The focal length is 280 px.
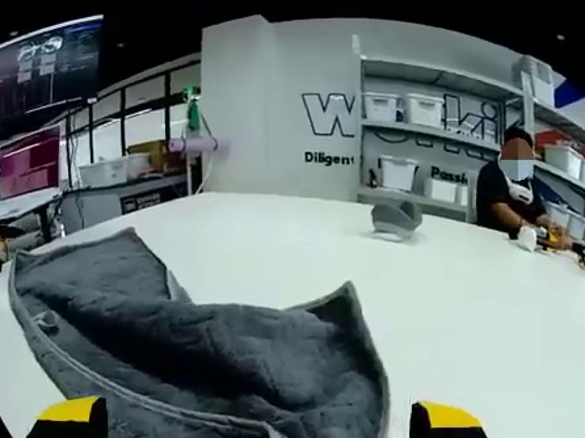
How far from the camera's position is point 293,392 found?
16.9cm

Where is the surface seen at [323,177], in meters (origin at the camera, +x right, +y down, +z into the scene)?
(0.317, -0.427, 2.815)

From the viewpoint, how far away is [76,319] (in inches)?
9.03

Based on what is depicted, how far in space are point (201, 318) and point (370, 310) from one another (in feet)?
0.745

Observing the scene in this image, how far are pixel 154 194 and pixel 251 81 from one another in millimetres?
1512

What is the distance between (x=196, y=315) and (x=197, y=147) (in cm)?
246.6

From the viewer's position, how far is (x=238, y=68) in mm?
2616

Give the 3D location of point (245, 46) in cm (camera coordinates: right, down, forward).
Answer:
(-42.0, -189.0, 254.2)

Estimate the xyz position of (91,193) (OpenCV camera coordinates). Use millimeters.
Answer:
(-1757, -318, 1998)

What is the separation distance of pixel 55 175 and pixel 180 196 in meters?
2.132

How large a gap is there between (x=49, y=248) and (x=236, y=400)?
0.703 m

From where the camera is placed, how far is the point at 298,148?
2.813 meters

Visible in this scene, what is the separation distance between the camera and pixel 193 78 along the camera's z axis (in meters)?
3.319

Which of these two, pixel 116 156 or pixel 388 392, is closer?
pixel 388 392

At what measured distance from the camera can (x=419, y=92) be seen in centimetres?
229.3

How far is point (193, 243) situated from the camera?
565 mm

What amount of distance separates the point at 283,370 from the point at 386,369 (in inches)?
4.45

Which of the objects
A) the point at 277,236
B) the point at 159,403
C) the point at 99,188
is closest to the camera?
the point at 159,403

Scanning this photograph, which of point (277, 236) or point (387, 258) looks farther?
point (277, 236)

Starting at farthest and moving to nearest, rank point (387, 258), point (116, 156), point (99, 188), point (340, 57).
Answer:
point (116, 156) > point (340, 57) > point (99, 188) > point (387, 258)

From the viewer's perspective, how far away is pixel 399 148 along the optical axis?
8.254 feet

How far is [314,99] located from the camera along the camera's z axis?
2651 millimetres

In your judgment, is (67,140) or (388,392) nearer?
(388,392)
